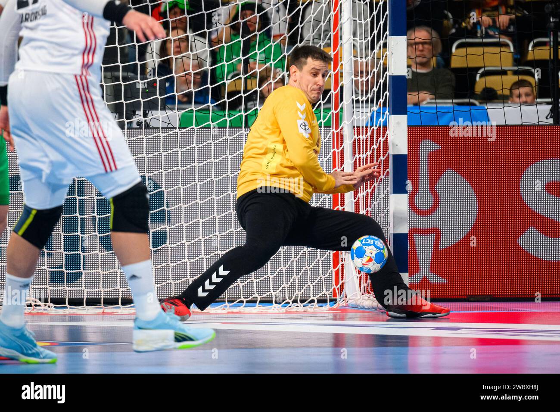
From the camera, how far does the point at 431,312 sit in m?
8.99

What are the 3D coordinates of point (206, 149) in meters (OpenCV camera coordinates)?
(-0.56, -0.43, 11.35)

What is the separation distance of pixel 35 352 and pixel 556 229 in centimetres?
692

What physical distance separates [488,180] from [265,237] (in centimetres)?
417

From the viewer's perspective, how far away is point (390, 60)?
377 inches

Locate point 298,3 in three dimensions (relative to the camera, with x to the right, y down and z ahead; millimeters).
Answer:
(166, -1835, 13516)

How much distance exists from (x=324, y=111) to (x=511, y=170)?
2.22 m

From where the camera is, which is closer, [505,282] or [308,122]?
[308,122]

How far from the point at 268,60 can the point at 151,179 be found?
334 centimetres

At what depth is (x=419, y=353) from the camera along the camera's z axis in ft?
19.9

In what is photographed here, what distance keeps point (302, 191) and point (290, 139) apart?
1.64ft

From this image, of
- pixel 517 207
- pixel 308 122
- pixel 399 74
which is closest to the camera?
pixel 308 122

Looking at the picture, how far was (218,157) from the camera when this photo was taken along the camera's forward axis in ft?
37.2

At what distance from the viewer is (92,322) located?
8914 millimetres

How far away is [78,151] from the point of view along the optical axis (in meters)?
5.10

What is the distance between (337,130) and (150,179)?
4.95 feet

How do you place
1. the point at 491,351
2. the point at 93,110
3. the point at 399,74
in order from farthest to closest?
the point at 399,74
the point at 491,351
the point at 93,110

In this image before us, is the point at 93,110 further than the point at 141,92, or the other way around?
the point at 141,92

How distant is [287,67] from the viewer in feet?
42.0

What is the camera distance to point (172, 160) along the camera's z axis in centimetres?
1131

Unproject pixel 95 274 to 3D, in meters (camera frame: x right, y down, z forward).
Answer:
(-1.40, 0.52, 11.33)

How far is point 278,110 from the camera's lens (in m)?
8.02

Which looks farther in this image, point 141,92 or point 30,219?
point 141,92
